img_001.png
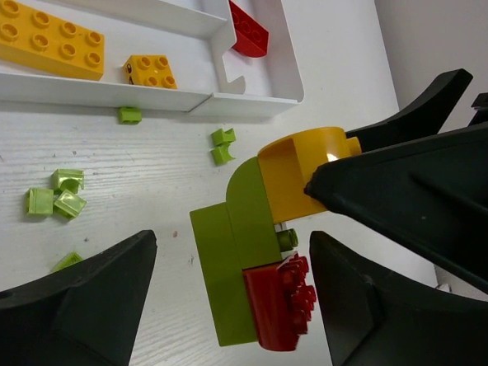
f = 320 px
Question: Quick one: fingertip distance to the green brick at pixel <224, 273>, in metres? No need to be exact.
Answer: 0.02

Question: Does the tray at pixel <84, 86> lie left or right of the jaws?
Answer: left

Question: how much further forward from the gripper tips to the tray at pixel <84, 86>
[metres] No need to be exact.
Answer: 0.11

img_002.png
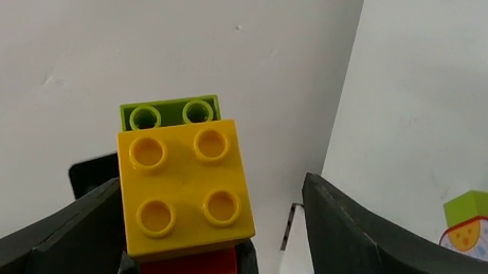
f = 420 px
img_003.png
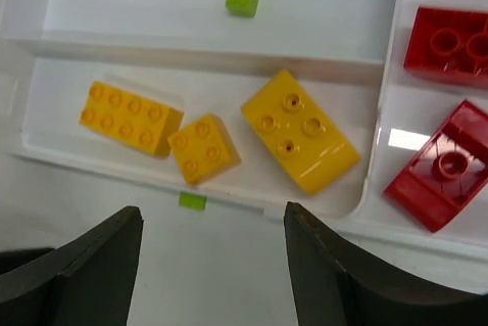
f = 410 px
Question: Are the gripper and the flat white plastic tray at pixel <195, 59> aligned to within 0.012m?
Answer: nope

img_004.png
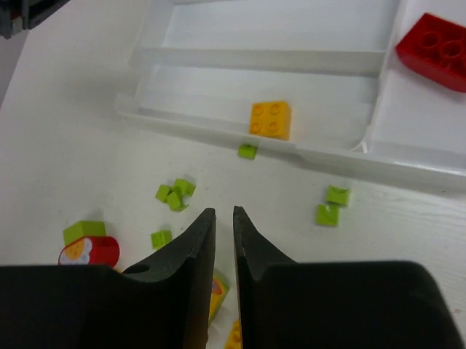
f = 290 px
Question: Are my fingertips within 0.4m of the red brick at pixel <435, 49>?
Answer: yep

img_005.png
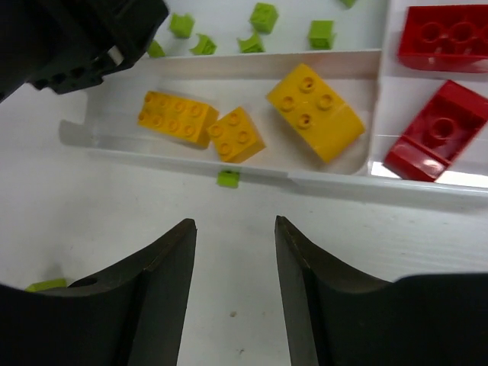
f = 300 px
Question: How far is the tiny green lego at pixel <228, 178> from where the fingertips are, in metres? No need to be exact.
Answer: 0.09

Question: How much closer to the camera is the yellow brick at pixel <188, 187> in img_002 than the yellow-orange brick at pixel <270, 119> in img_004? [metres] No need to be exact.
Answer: 0.14

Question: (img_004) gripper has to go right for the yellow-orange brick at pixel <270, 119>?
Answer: yep

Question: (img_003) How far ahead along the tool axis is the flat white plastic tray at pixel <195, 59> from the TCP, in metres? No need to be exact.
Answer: 0.12

